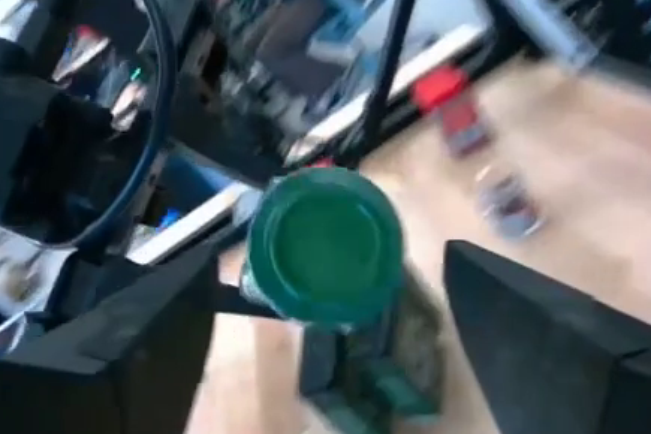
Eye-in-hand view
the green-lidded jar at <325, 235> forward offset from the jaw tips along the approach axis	2.3 cm.
